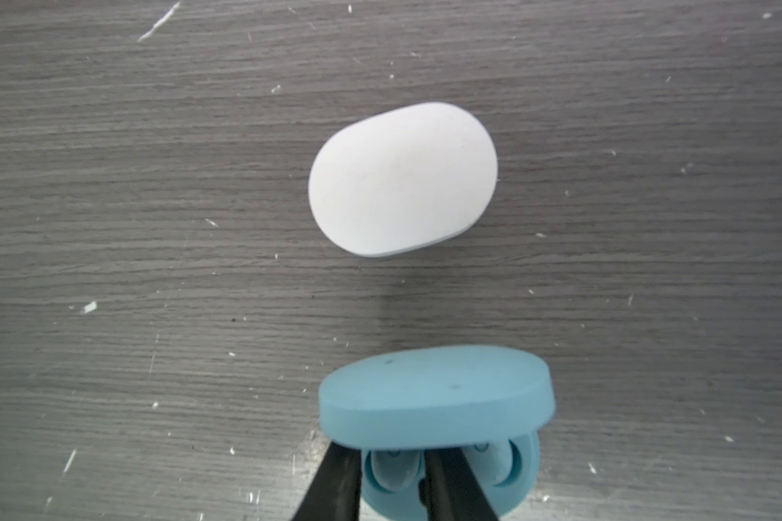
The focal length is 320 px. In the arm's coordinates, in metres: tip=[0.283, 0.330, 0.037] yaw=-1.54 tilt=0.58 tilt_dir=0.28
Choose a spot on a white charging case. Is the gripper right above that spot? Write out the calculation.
White charging case: at (403, 175)
Going straight down, the gripper lands at: (402, 392)
Error right in the image ≈ 0.004 m
Error up in the image ≈ 0.068 m
Image right, in the arm's axes = (cos(yaw), sin(yaw)) = (cos(-1.54), sin(-1.54)) = (0.031, -1.000)
Image up, in the arm's axes = (-sin(yaw), cos(yaw)) = (1.000, 0.031)
Move = error right × image right + error up × image up = 0.004 × (0.031, -1.000) + 0.068 × (1.000, 0.031) = (0.068, -0.002) m
Goal = tip + move = (0.283, 0.330) + (0.068, -0.002) = (0.351, 0.328) m
Distance to move = √(0.068² + (-0.002)²) = 0.068 m
Lined up (within 0.02 m)? 0.068 ≥ 0.02, so no
